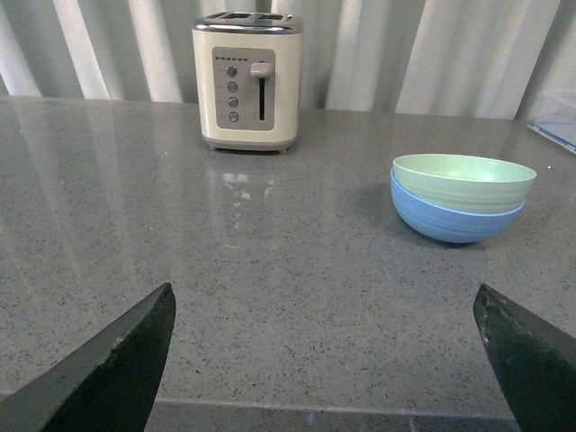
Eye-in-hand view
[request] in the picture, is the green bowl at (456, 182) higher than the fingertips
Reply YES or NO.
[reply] YES.
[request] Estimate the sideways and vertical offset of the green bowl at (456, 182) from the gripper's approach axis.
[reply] The sideways and vertical offset from the gripper's axis to the green bowl at (456, 182) is 0.140 metres to the right and 0.058 metres down.
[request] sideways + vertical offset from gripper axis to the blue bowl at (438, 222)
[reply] Aligning the claw with the blue bowl at (438, 222) in the gripper's frame takes 0.135 metres to the right and 0.102 metres down.
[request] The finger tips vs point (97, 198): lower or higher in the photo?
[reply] In the photo, the finger tips appear lower than point (97, 198).
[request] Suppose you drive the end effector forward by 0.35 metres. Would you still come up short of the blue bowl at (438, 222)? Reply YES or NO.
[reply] NO.
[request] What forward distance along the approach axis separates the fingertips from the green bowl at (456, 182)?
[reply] The green bowl at (456, 182) is 0.211 metres ahead.
